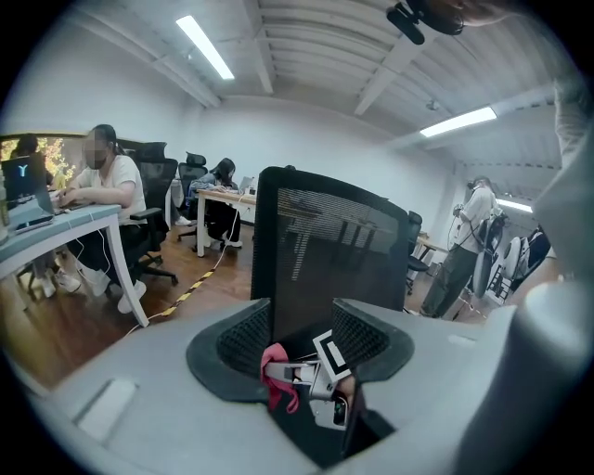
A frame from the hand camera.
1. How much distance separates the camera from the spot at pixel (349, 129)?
The spot at pixel (349, 129) sits about 2.158 m away.
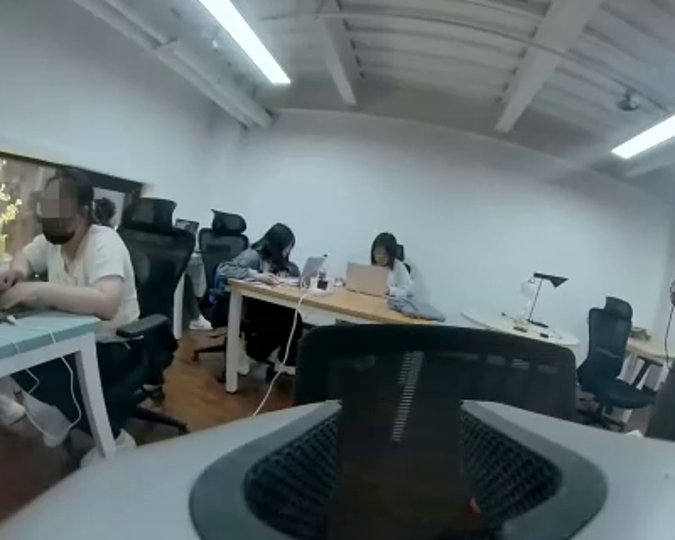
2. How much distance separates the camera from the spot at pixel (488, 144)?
The spot at pixel (488, 144) sits about 2.257 m away.
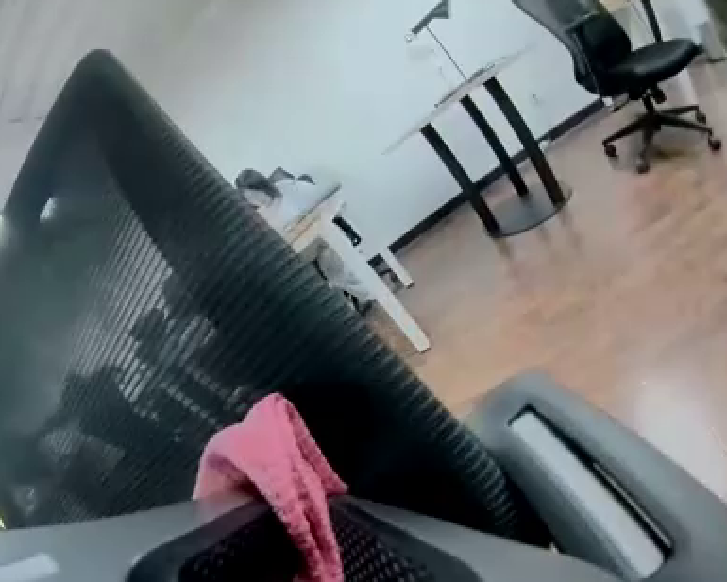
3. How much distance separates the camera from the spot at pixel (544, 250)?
The spot at pixel (544, 250) sits about 1.242 m away.
